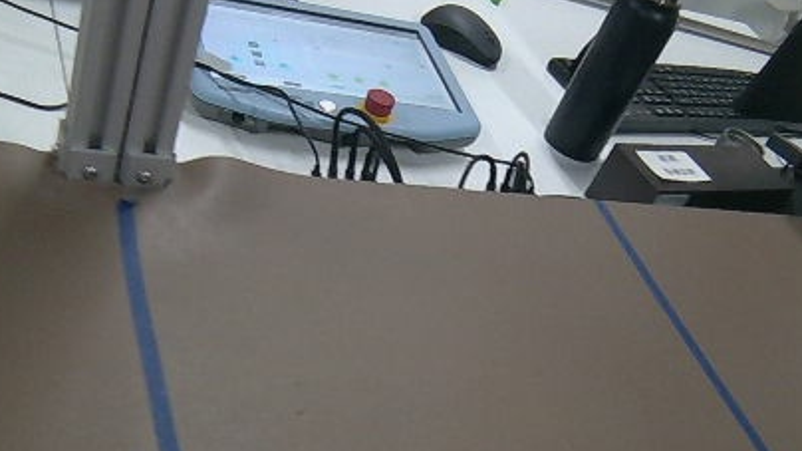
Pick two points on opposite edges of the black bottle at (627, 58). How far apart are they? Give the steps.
Physical size ≈ 6.5 cm
Endpoints: (594, 39), (647, 70)
Size in pixels = √((647 − 594)² + (70 − 39)²) = 61 px
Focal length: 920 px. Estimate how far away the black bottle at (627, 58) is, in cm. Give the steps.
Distance from the camera = focal length × physical size ÷ size in pixels = 920 × 6.5 ÷ 61 = 98.0 cm
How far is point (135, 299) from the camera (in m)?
0.52
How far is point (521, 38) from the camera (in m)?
1.23
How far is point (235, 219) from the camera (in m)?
0.60
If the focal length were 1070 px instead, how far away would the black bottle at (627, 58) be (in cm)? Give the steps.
Distance from the camera = focal length × physical size ÷ size in pixels = 1070 × 6.5 ÷ 61 = 114.0 cm
